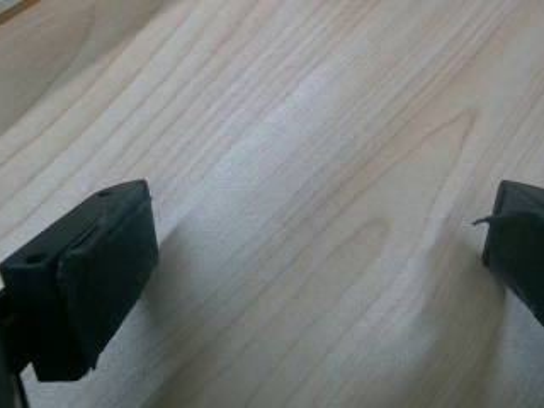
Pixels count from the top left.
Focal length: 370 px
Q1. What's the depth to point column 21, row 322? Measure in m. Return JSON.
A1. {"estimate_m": 0.058}

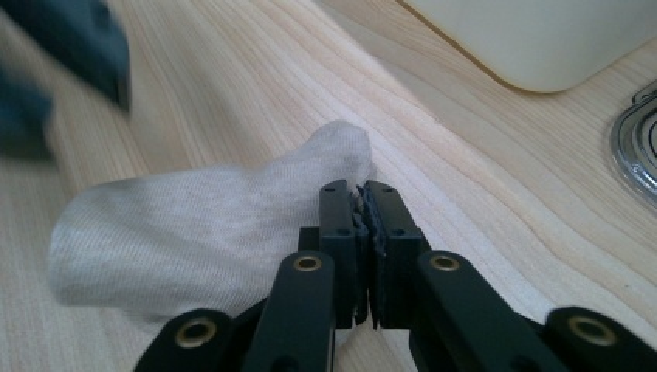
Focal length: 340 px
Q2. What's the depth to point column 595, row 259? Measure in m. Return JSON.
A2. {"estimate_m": 0.121}

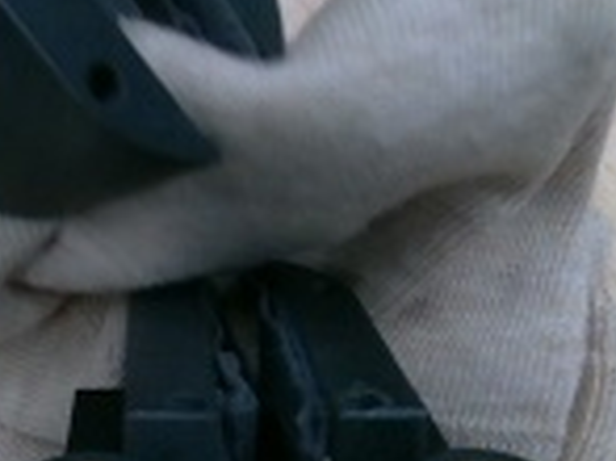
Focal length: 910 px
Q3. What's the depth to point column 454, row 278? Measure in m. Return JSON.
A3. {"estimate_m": 0.098}

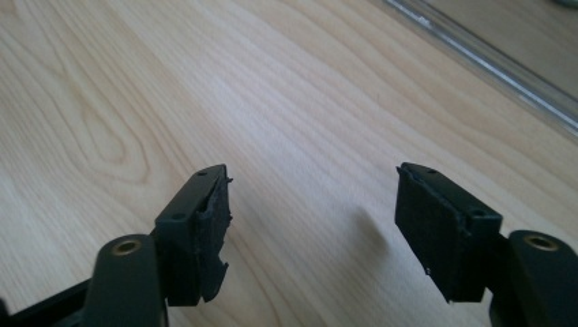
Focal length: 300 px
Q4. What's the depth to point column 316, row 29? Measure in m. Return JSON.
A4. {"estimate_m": 0.159}

